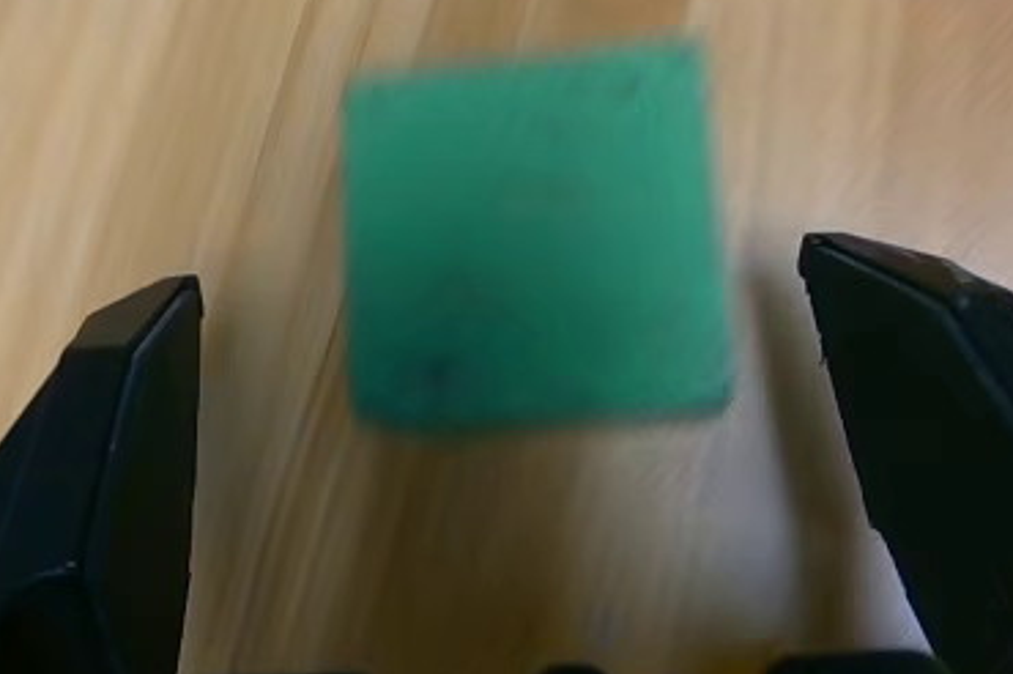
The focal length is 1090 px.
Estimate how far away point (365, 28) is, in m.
0.172
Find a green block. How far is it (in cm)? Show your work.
Location: (532, 217)
Edge pixels: (519, 61), (545, 424)
Span in the image = √((545 - 519)² + (424 - 61)²) = 364 px
True span ≈ 4.2 cm
Depth = focal length × true span / span in the image = 1090 × 4.2 / 364 = 12.6 cm
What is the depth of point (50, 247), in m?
0.175
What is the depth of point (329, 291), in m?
0.163
